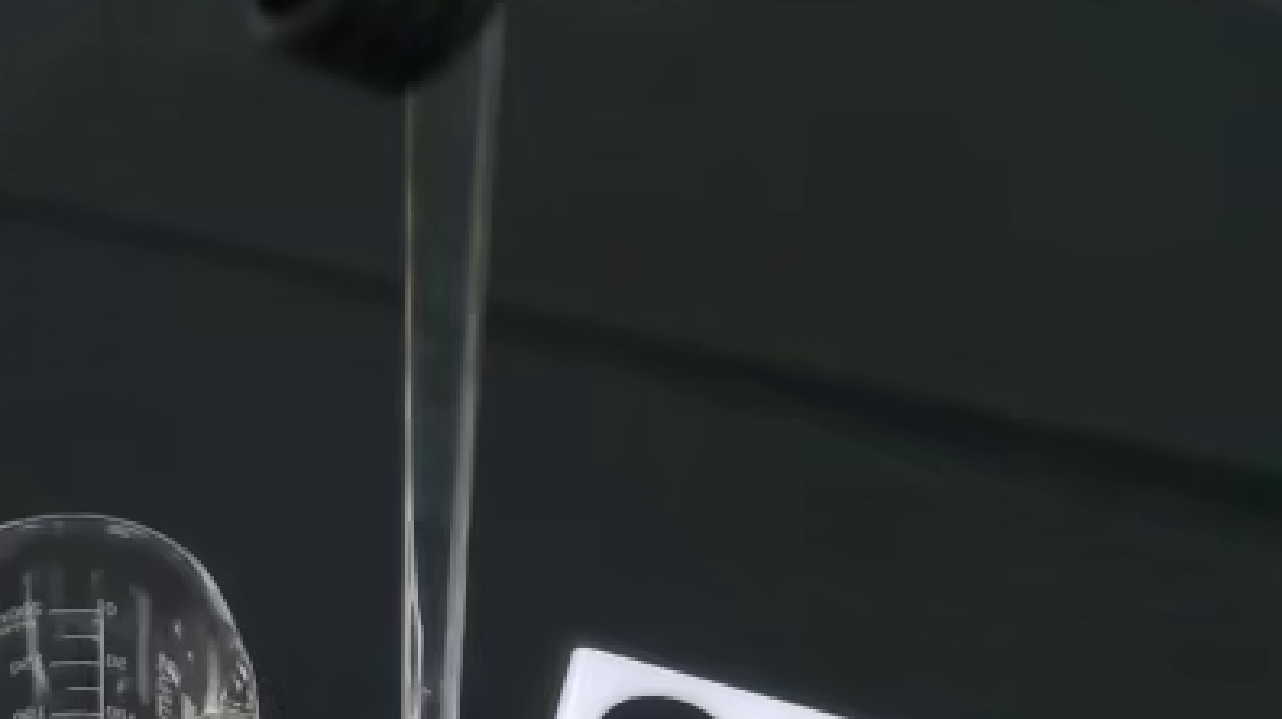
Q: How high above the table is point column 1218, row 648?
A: approx. 0.0 cm
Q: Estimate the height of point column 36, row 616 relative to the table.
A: approx. 7.2 cm
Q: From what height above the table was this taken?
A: approx. 40.0 cm
